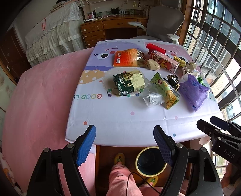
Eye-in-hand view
What is the depth value of the yellow-rimmed dark bin located at column 150, row 161?
A) 126.5 cm
B) 37.3 cm
C) 68.7 cm
D) 20.2 cm

C

What's the z-distance of the green-yellow snack bag located at column 167, row 91 from the camera?
A) 26.7 cm
B) 17.0 cm

A

depth of the red cylinder located at column 155, row 47
A) 82.4 cm
B) 38.1 cm
C) 17.6 cm

B

Pick the farther one: the pink carton located at column 163, row 62 or the purple bag located at column 194, row 91.
A) the pink carton
B) the purple bag

A

Is pixel column 160, row 107 more than 10 cm from where the picture was taken?
A) No
B) Yes

B

I want to know how far the orange packet located at column 128, row 59 is from the camera.
A) 39.3 cm
B) 21.8 cm

A

How far away does pixel column 179, row 70 sit from the point where this was shot?
A) 11.7 cm
B) 20.5 cm
C) 6.7 cm
D) 35.8 cm

D

